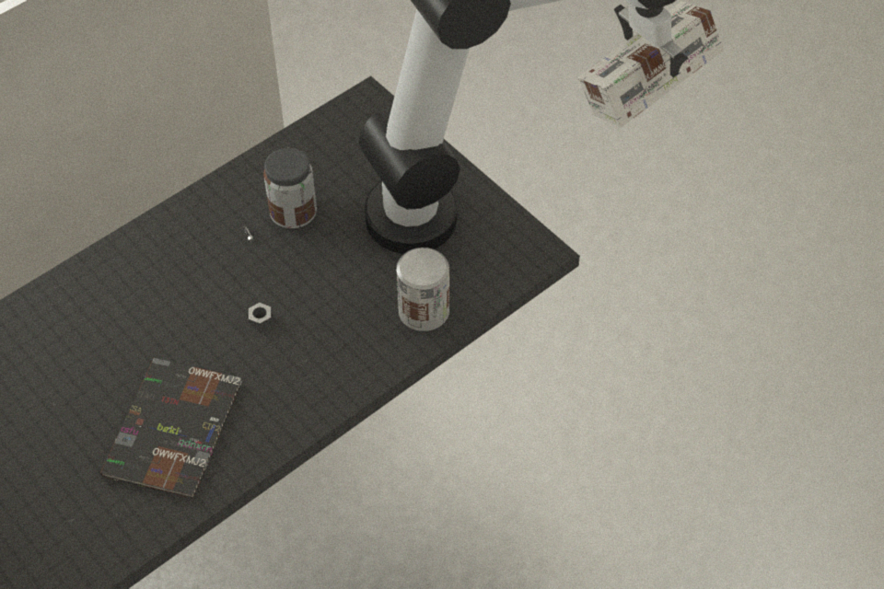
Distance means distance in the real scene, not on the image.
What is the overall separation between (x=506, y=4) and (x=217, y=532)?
1.271m

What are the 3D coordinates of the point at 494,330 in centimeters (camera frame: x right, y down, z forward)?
(10.8, 7.4, 303.5)

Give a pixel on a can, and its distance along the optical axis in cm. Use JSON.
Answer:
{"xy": [423, 289], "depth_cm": 207.5}

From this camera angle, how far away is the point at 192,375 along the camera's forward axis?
2.106 m

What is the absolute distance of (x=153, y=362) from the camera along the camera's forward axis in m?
2.121

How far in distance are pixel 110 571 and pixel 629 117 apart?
100.3 cm

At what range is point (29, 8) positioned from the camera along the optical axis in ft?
7.553

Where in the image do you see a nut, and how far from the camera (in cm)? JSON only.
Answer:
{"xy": [260, 321], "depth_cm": 215.2}

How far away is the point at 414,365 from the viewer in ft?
6.975

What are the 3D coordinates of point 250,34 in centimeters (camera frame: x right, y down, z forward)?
(-34.6, -46.9, 268.6)

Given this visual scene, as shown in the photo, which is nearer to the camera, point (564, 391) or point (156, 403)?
point (156, 403)

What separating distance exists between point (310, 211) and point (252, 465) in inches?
16.96

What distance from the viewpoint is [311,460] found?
112.47 inches

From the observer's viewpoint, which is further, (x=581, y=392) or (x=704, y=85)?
(x=704, y=85)

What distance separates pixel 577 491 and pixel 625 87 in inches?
35.39

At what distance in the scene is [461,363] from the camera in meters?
2.988

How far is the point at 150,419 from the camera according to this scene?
206.4cm

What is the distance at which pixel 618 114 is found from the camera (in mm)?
2240
